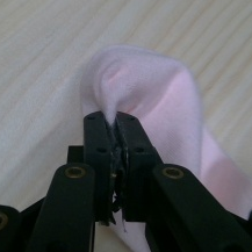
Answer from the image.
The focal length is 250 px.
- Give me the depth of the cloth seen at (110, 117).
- 3.9 inches
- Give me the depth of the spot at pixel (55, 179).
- 2.6 inches
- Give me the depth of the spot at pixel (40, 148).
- 4.8 inches
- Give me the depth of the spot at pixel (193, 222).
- 2.2 inches
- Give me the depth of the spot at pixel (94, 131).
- 3.5 inches
